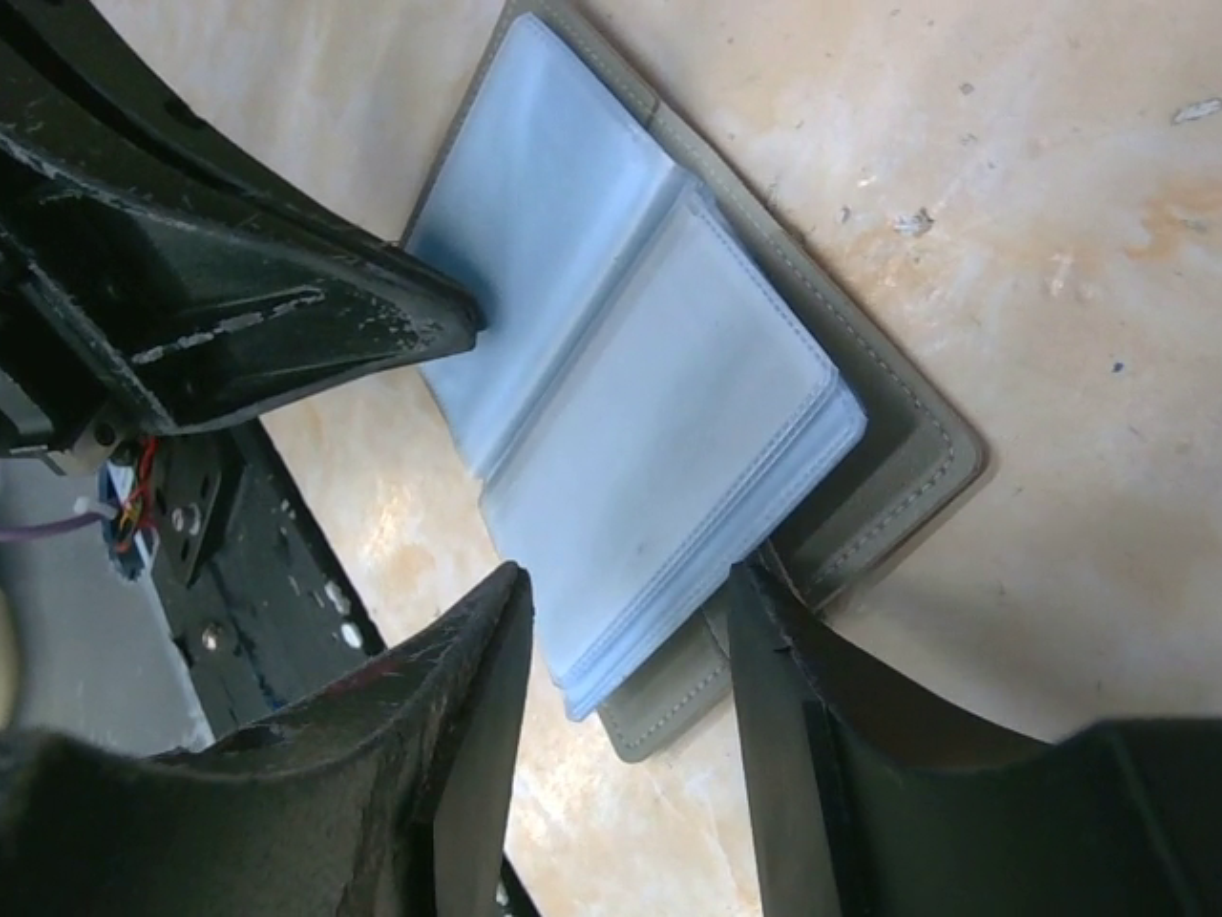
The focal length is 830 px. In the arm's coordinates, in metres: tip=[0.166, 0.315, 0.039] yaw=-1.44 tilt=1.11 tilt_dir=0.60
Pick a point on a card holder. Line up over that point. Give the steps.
Card holder: pixel (915, 449)
Spot straight below the gripper: (693, 572)
Error right in the image ≈ 0.042 m
Error up in the image ≈ 0.022 m
Image right, in the arm's axes = (cos(yaw), sin(yaw)) = (cos(-1.44), sin(-1.44)) = (0.130, -0.991)
Image up, in the arm's axes = (-sin(yaw), cos(yaw)) = (0.991, 0.130)
Move = error right · image right + error up · image up = 0.042 · (0.130, -0.991) + 0.022 · (0.991, 0.130) = (0.027, -0.039) m
Goal = tip + move = (0.166, 0.315) + (0.027, -0.039) = (0.193, 0.276) m
Length of the move = √(0.027² + (-0.039)²) = 0.047 m
Lined up before the move (within 0.02 m)? 0.047 ≥ 0.02, so no
